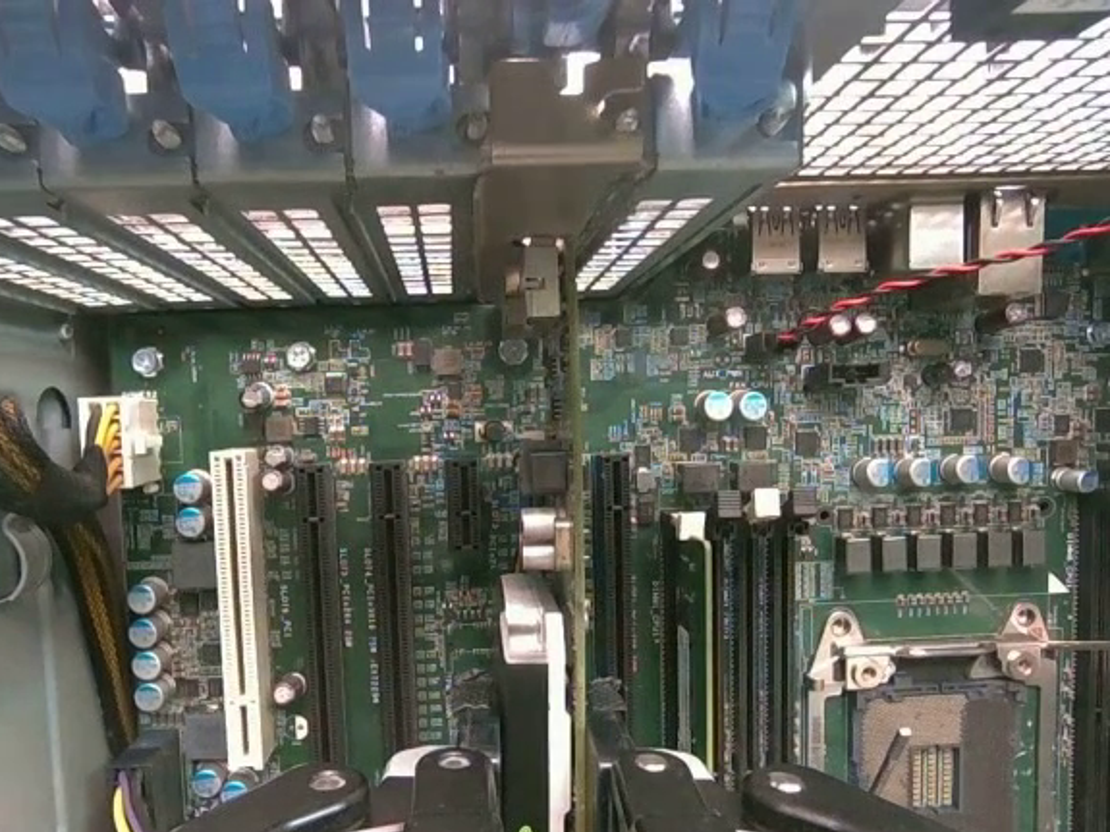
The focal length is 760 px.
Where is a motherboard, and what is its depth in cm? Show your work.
Position in the image: (829, 551)
Opposite edges: (123, 499), (1076, 563)
Apparent span = √((1076 - 123)² + (563 - 499)²) = 955 px
Real span ≈ 27.6 cm
Depth = focal length × real span / apparent span = 760 × 27.6 / 955 = 22.0 cm
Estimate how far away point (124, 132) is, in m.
0.097
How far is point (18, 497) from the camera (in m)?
0.144
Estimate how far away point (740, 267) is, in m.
0.207
